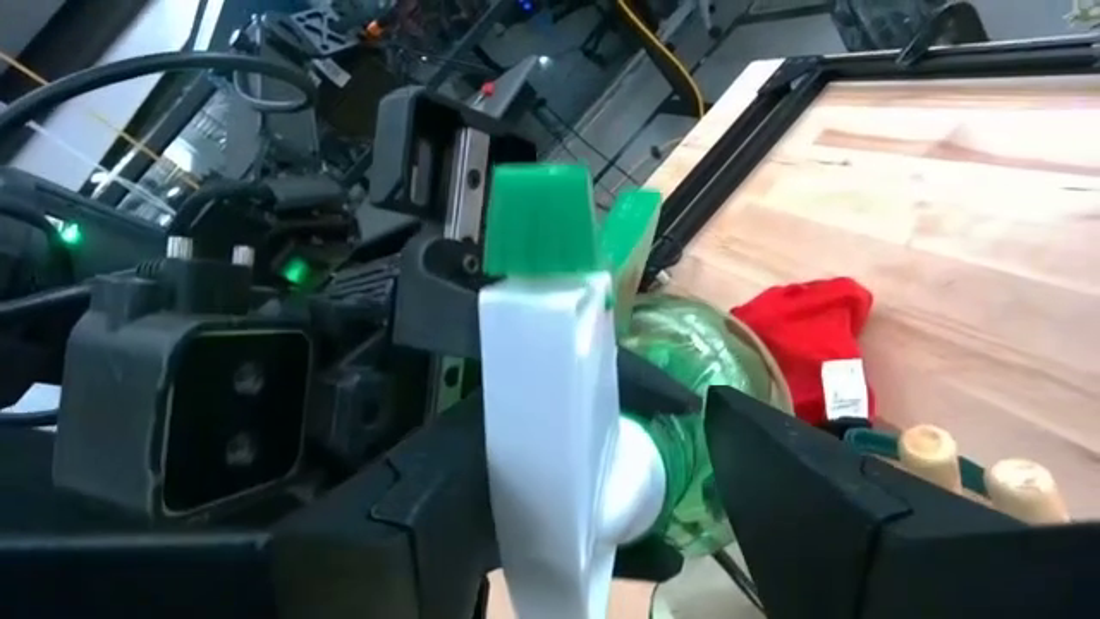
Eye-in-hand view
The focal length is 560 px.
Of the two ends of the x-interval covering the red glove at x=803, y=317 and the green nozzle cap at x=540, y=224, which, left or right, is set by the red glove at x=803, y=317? right
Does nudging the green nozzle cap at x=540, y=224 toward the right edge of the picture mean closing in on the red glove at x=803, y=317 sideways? yes
